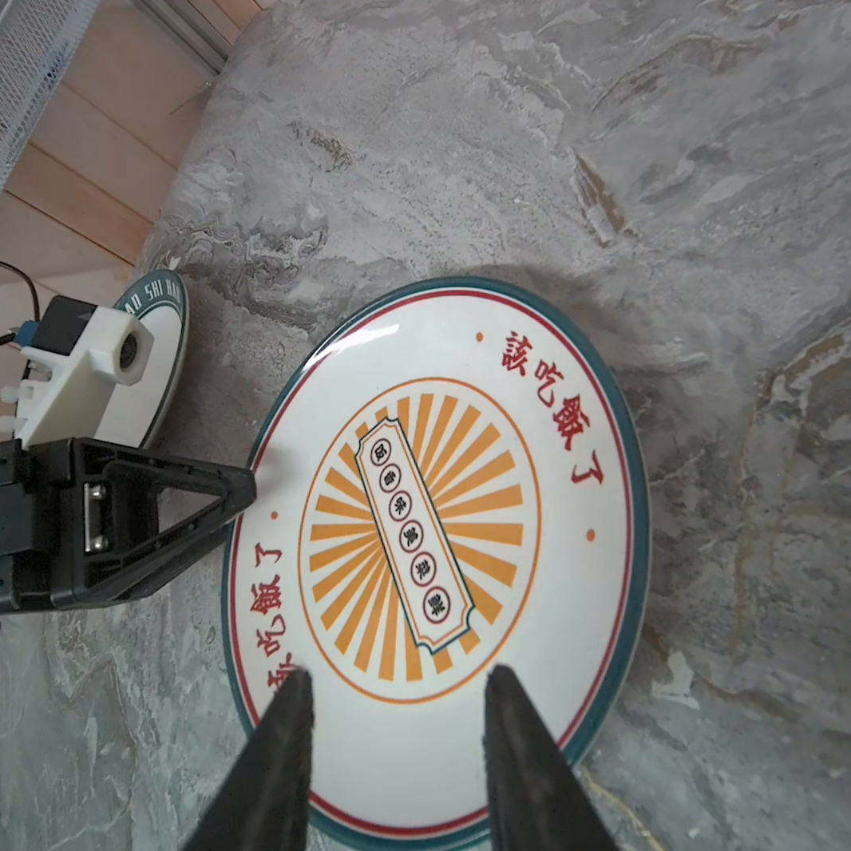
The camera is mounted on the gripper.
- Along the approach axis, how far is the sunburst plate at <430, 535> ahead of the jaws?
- 10.7 centimeters
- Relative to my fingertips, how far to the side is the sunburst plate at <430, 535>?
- 1.6 centimeters right
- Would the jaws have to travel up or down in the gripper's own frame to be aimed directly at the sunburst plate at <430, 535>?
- down
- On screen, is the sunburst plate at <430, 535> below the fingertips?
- no
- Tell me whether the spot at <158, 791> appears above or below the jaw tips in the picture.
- below
